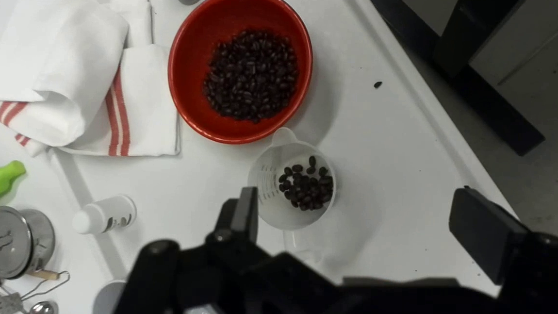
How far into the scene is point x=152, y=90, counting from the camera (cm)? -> 45.1 cm
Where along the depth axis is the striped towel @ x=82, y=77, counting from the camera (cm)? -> 40.7 cm
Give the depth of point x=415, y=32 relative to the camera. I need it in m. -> 1.029 m
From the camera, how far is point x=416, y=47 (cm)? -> 103.0 cm
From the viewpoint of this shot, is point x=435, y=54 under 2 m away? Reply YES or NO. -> YES
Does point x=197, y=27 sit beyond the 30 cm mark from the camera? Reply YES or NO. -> YES
